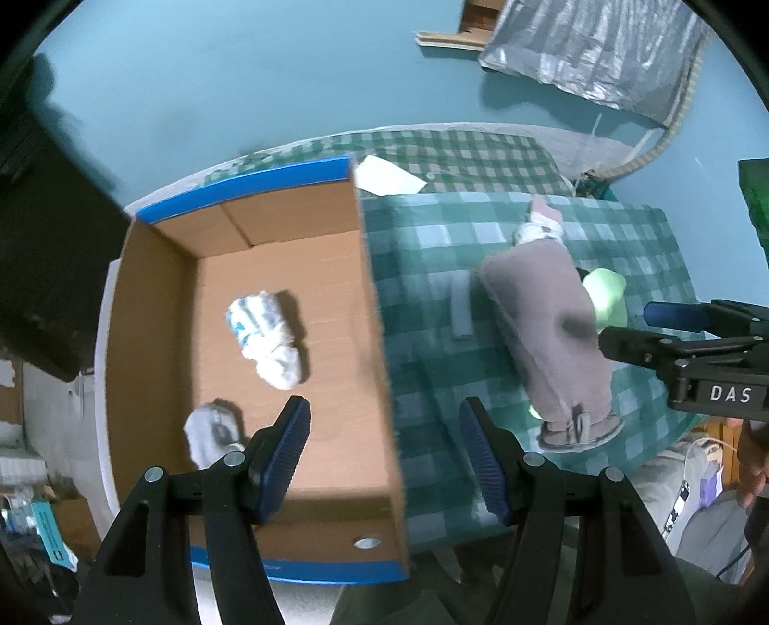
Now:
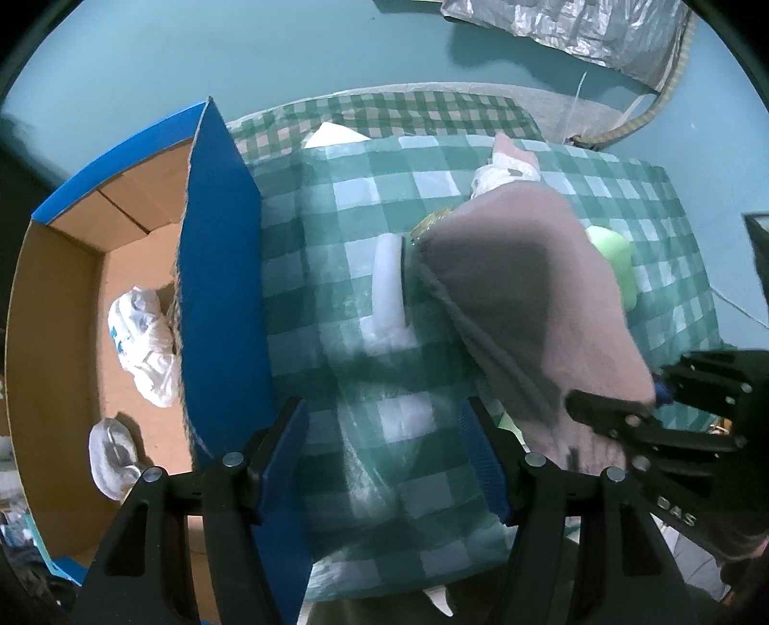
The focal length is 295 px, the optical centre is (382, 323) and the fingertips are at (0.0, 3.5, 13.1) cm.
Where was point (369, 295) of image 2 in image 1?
[448, 312]
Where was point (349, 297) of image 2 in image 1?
[433, 313]
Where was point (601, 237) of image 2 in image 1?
[602, 277]
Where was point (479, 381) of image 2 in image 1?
[519, 376]
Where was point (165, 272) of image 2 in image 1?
[274, 282]
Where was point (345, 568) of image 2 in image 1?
[424, 520]
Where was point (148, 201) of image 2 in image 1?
[265, 222]
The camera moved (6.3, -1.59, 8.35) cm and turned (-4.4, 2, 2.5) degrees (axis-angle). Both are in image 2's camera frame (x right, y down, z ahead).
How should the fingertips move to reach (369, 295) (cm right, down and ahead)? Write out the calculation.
Same point in image 1: (448, 312)
Lens distortion: small
Corrected for the turn = (448, 312) rotated by (4.4, -2, -2.5) degrees = (437, 287)
Shift in x = 437 - 369 = 68 px
Pixels from centre = 437 - 382 = 55 px
Depth = (focal length × move right - pixels from centre × move ahead) / shift = (295 × 6.3 - 55 × 8.35) / 68 = (1858.5 - 459.25) / 68 = 1399.25 / 68 = 20.6 cm
Right of the camera = (x - centre x) × depth / focal length = (369 - 382) × 20.6 / 295 = -0.9 cm
Down from the camera = (y - centre y) × depth / focal length = (295 - 323) × 20.6 / 295 = -2.0 cm
From the fingertips = (right, down, depth) - fingertips = (-0.9, -2.0, 20.6) - (0.0, 3.5, 13.1) = (-0.9, -5.5, 7.5) cm
Would the fingertips close on that exact spot? no
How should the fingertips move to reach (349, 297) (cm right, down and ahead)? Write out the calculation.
Same point in image 1: (433, 313)
Lens distortion: small
Corrected for the turn = (433, 313) rotated by (4.4, -2, -2.5) degrees = (422, 288)
Shift in x = 422 - 349 = 73 px
Pixels from centre = 422 - 382 = 40 px
Depth = (focal length × move right - pixels from centre × move ahead) / shift = (295 × 6.3 - 40 × 8.35) / 73 = (1858.5 - 334) / 73 = 1524.5 / 73 = 20.9 cm
Right of the camera = (x - centre x) × depth / focal length = (349 - 382) × 20.9 / 295 = -2.3 cm
Down from the camera = (y - centre y) × depth / focal length = (297 - 323) × 20.9 / 295 = -1.8 cm
From the fingertips = (right, down, depth) - fingertips = (-2.3, -1.8, 20.9) - (0.0, 3.5, 13.1) = (-2.3, -5.3, 7.8) cm
Would the fingertips close on that exact spot? no
